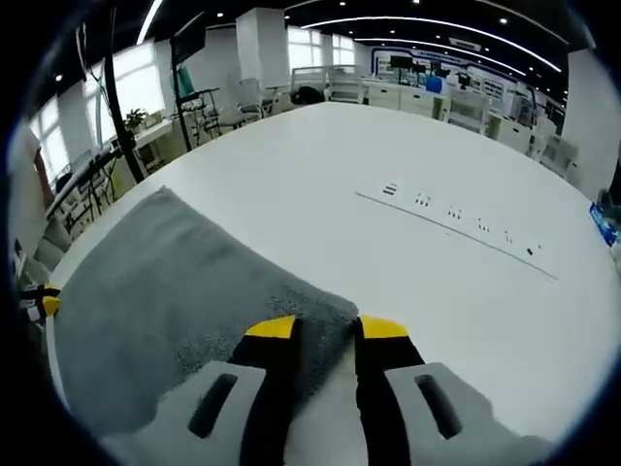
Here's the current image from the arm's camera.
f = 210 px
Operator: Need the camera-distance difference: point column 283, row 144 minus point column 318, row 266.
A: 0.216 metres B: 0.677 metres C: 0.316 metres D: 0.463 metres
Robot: A
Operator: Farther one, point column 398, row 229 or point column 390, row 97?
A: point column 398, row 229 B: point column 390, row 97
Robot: B
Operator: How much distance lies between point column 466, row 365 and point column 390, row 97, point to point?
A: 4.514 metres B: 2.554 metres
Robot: B
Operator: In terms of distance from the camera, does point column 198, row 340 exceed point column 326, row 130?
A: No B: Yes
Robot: A
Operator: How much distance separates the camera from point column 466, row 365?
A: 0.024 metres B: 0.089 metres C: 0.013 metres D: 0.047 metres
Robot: B
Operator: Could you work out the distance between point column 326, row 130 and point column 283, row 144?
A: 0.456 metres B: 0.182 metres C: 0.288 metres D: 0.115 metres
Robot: D
